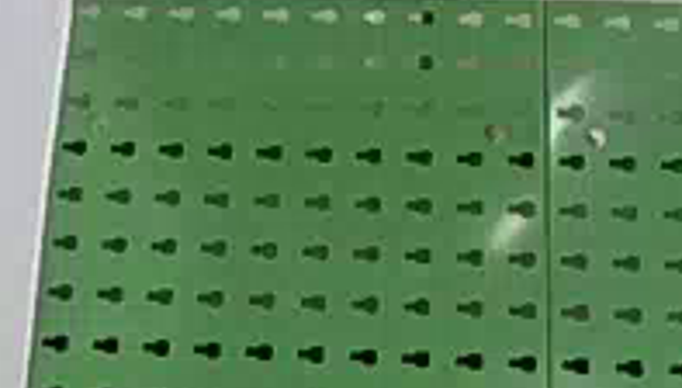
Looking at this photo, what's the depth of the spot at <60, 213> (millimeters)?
741 millimeters or so.

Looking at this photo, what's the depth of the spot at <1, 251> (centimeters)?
I'd say 64.4 centimeters.

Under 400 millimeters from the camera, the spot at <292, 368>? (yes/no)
No

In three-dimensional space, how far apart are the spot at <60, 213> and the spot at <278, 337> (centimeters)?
Somewhere around 25.7 centimeters.

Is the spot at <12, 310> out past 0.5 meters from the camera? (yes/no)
Yes

